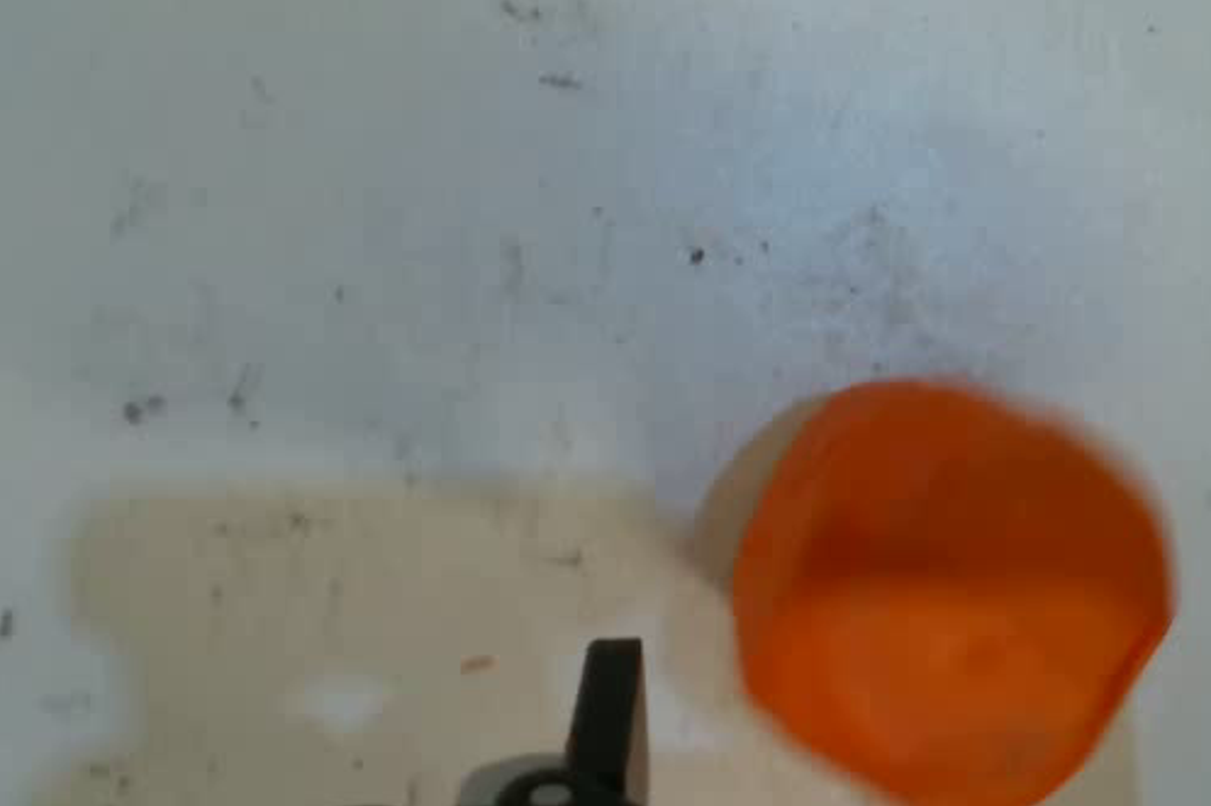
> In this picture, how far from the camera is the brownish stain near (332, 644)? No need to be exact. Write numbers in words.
Ten inches
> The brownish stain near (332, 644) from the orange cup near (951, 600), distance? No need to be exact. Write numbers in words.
Four inches
